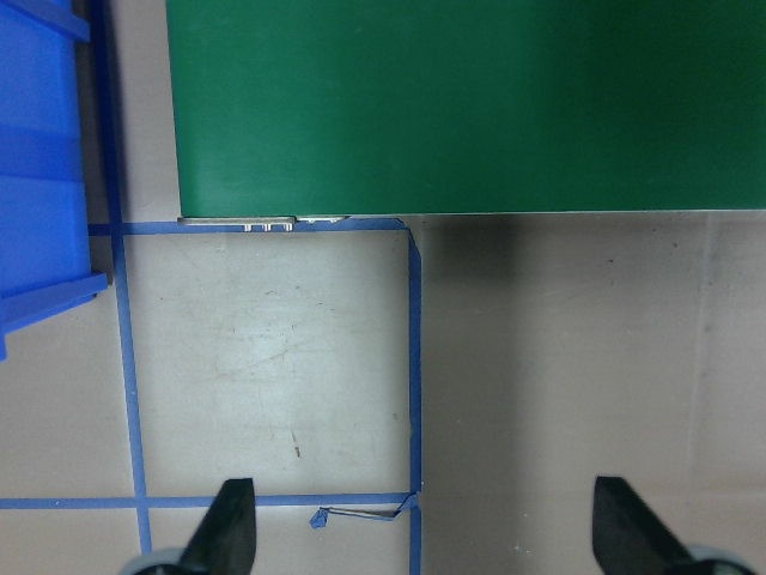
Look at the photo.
Relative to where the hand is now, is the blue bin at [46, 276] left or right? Left.
What forward distance along the tool axis separates the fingertips from the blue bin at [46, 276]? 23.1 centimeters.
